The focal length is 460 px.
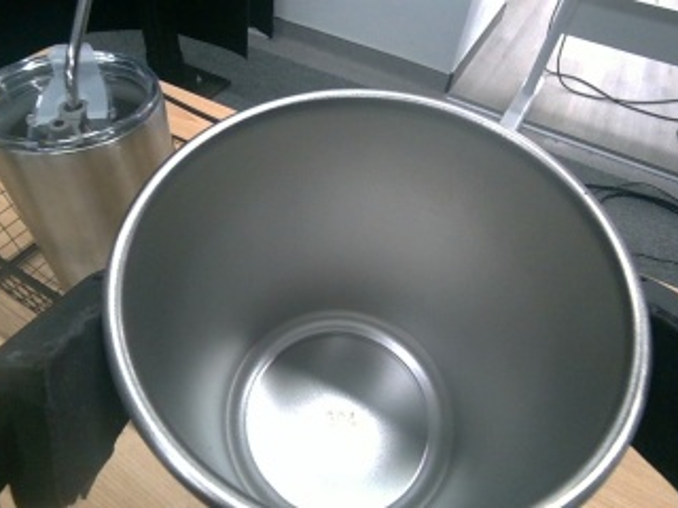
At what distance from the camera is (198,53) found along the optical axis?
179.4cm

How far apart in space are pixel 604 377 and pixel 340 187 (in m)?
0.059

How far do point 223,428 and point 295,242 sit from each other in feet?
0.139

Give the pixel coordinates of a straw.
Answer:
(81,20)

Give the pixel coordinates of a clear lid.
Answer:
(62,96)

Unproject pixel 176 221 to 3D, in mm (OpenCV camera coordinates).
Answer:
(-28, -6, 80)

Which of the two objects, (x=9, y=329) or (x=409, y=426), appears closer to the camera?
(x=409, y=426)

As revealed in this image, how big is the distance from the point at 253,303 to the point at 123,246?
42 millimetres

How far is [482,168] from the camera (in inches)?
3.55

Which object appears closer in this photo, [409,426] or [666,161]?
[409,426]

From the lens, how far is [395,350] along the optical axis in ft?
0.396

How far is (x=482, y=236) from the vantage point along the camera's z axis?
95 mm

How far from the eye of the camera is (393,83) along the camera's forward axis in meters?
1.760

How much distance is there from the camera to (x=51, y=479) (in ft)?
0.196

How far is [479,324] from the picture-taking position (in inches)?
3.91

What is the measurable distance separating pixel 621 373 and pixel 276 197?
67 mm

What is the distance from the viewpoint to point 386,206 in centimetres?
10.0

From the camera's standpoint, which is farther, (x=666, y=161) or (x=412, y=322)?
(x=666, y=161)

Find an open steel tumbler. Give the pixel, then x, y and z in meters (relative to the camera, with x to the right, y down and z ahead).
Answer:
[369,318], at (0.008, 0.017, 0.123)

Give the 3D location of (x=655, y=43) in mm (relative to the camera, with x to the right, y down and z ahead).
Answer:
(1011, -675, 1506)
